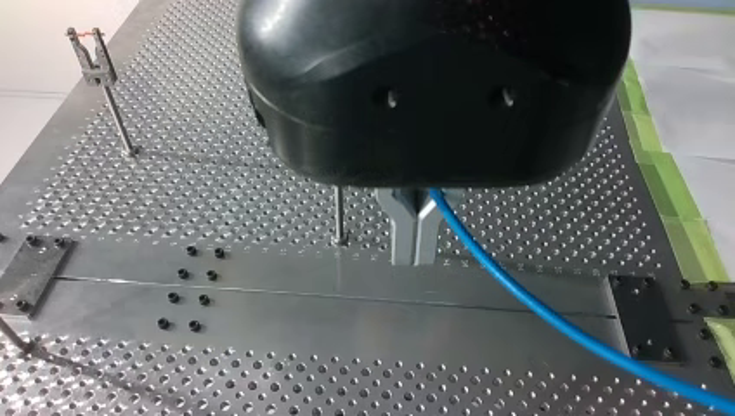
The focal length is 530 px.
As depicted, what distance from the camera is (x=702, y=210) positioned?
25.84 inches

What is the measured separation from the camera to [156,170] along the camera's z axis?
2.151ft

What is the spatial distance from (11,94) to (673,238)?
6.834 feet

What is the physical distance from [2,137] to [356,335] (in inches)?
66.85

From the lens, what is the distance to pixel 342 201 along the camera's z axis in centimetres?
58.1

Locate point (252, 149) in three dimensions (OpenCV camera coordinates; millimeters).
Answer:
(-156, -90, 686)

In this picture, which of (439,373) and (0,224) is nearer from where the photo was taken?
(439,373)

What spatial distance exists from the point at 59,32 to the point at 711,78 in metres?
1.764

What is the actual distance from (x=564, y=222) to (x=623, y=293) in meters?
0.107

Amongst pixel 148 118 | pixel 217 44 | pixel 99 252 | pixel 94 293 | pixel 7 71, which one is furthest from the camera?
pixel 7 71

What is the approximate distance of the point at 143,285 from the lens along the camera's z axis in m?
0.545

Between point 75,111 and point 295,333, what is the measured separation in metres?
0.475

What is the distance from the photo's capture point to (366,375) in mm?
487

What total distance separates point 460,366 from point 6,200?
0.547 meters

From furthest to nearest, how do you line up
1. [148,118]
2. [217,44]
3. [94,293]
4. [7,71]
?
[7,71] → [217,44] → [148,118] → [94,293]

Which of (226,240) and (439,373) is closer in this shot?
(439,373)

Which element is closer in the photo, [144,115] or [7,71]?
[144,115]

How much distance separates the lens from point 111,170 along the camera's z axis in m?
0.653

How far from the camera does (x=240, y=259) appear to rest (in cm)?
56.9

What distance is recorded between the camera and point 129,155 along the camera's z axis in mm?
673

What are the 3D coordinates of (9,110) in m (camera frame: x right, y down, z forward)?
(-1.226, -0.370, 1.785)

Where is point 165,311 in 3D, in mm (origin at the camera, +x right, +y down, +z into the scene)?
(-205, 91, 525)

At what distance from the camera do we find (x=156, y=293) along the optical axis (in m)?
0.538
